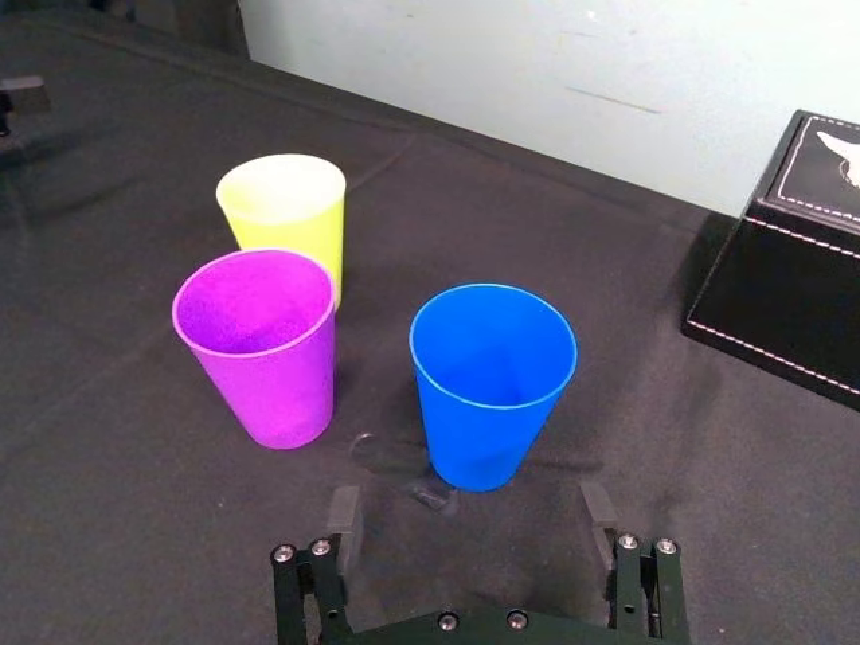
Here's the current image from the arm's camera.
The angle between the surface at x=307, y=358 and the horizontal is 82 deg.
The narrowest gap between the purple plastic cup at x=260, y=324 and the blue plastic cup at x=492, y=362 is 3.0 centimetres.
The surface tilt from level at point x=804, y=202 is 2 deg.
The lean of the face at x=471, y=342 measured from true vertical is 6 deg.
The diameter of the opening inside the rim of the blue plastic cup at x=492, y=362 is 6.1 centimetres.
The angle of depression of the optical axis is 46 deg.
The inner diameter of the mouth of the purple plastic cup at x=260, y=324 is 6.0 centimetres.
